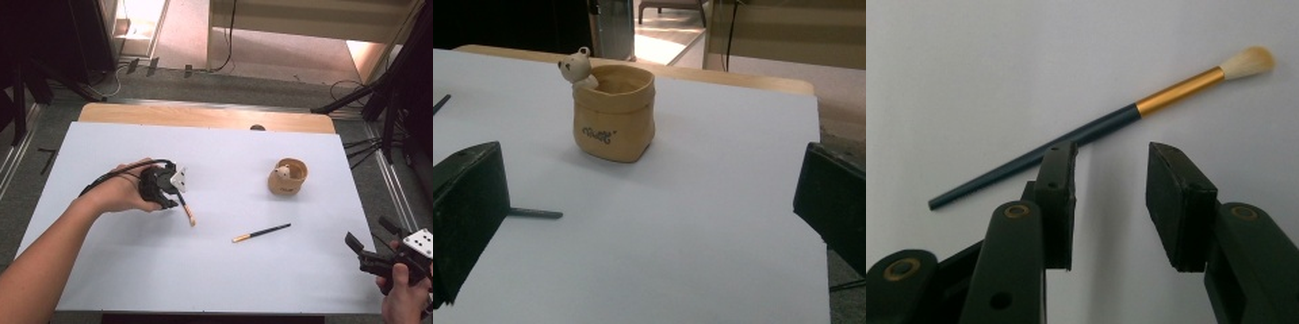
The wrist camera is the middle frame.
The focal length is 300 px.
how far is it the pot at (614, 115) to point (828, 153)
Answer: The 3D distance between the pot at (614, 115) and point (828, 153) comes to 203 millimetres.
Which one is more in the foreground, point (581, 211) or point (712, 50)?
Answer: Between point (581, 211) and point (712, 50), the one that comes first in depth is point (581, 211).
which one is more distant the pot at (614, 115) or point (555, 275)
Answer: Comparing the pot at (614, 115) with point (555, 275), the object at greater depth is the pot at (614, 115).
